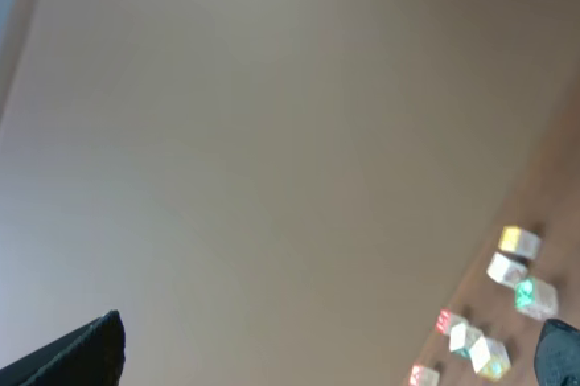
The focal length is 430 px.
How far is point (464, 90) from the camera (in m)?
0.614
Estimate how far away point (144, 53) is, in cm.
60.6
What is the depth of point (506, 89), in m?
0.613
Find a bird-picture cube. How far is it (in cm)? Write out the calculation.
Location: (517, 242)
Edges: (501, 236), (538, 248)
Size in the image = √((538 − 501)² + (248 − 236)²) = 39 px
Real size ≈ 4.6 cm
Depth = focal length × real size ÷ size in the image = 430 × 4.6 ÷ 39 = 50.7 cm
